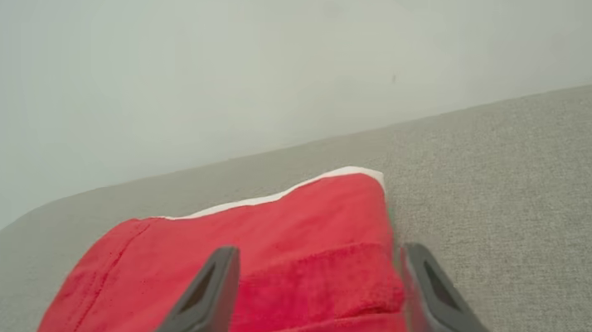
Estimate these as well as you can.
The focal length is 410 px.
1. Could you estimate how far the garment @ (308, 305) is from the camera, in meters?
0.155 m
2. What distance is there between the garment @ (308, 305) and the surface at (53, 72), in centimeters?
70.9 cm
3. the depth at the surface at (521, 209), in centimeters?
21.7 cm
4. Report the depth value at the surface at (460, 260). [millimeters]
201 mm
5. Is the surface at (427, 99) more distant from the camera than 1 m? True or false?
False
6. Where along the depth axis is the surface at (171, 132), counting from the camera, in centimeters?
69.5 cm
